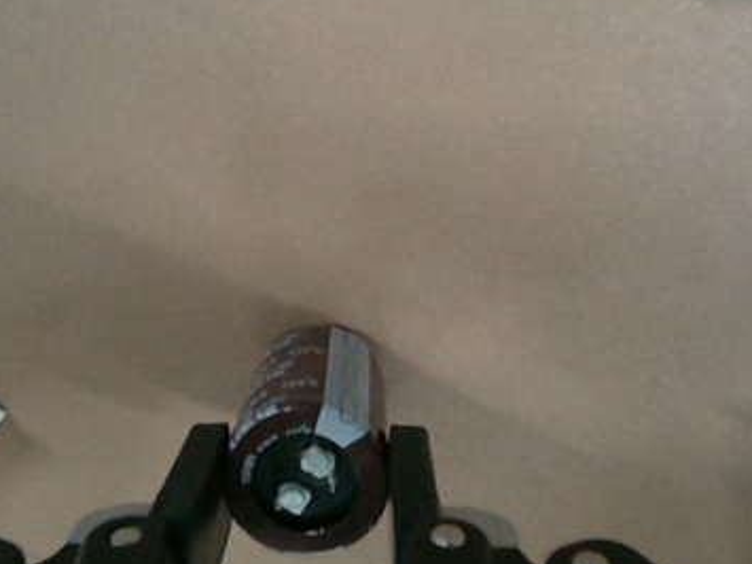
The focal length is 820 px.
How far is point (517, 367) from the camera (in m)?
0.186
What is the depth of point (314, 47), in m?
0.172
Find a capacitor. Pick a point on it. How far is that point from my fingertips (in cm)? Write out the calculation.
Where the fingertips would meet: at (306, 504), depth ≈ 16.4 cm
Capacitor: at (306, 480), depth ≈ 14.7 cm
Forward = object depth - fingertip depth = 14.7 - 16.4 = -1.7 cm
Right of the fingertips ≈ 0.1 cm
Down from the fingertips ≈ -1.1 cm
Straight-line distance = √(forward² + right² + down²) = √((-1.7)² + 0.1² + (-1.1)²) = 2.0 cm
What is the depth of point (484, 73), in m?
0.171
